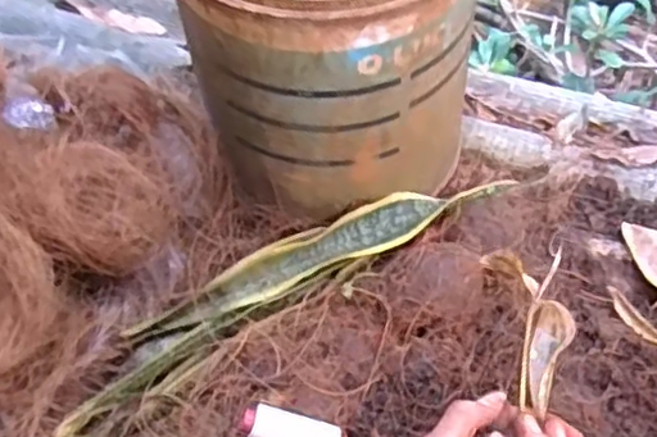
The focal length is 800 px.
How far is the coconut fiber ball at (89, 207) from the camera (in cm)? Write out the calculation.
Endpoints: (7, 208), (171, 208)
Actual size ≈ 9.6 cm
Size in the image = 171 - 7 = 164 px
Distance = focal length · actual size / size in the image = 800 · 9.6 / 164 = 46.8 cm
